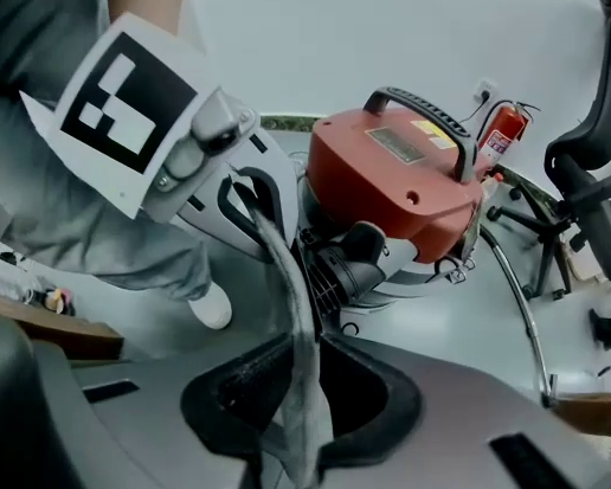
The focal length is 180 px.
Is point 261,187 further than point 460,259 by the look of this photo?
No

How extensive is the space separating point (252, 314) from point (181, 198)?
494 mm

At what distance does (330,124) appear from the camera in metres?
0.173

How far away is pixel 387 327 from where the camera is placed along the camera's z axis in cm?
47.9

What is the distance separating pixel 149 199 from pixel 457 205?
24.9 centimetres

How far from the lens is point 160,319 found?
0.509 m

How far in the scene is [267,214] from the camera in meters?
0.163

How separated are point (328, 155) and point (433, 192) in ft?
0.335

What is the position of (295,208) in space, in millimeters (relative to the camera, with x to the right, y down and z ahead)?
(-9, -31, 155)

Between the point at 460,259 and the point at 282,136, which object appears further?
the point at 282,136

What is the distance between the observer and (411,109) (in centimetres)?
14.2

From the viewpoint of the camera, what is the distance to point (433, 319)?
477mm

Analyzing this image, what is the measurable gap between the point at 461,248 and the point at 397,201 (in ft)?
0.467

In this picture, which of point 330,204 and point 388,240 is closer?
point 388,240

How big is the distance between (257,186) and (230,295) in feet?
1.650

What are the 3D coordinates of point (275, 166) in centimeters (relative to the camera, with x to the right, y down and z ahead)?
(-2.3, -6.0, 13.0)

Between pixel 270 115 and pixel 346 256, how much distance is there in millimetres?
1035

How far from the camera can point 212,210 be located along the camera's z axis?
125 millimetres

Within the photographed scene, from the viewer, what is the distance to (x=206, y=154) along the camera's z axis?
0.099m

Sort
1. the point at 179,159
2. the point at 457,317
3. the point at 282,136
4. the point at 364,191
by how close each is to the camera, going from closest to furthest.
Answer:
1. the point at 179,159
2. the point at 364,191
3. the point at 457,317
4. the point at 282,136

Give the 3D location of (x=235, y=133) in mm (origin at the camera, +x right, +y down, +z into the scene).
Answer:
(-41, -65, 90)

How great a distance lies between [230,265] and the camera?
0.600 m

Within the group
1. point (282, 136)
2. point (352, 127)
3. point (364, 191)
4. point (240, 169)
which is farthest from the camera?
point (282, 136)
